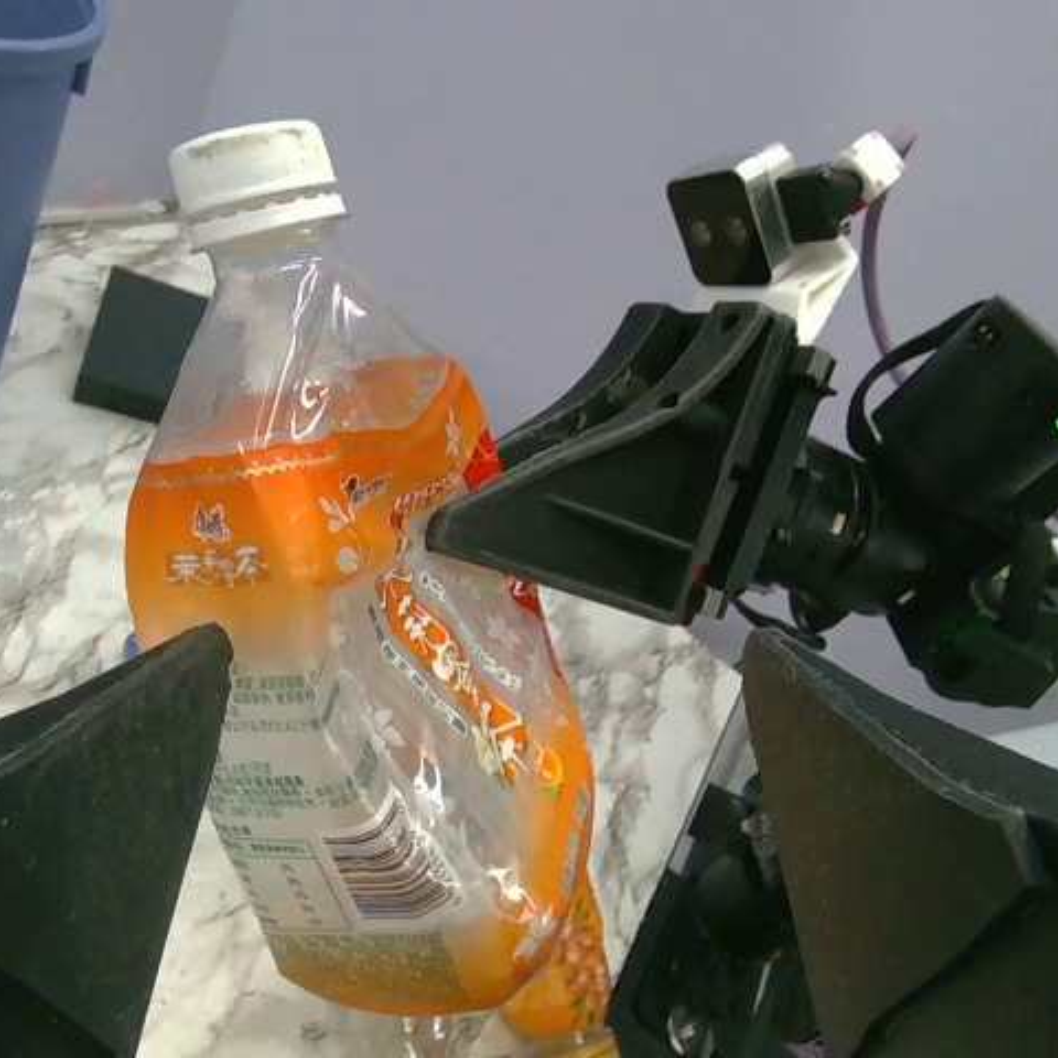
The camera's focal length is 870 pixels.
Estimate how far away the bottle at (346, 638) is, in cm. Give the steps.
True size ≈ 19.0 cm
Edge pixels: (190, 142), (465, 1015)
Apparent size = √((465 - 190)² + (1015 - 142)²) = 915 px
Distance = focal length · true size / apparent size = 870 · 19.0 / 915 = 18.1 cm
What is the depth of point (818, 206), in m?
0.27
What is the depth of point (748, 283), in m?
0.30
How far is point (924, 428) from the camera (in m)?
0.30
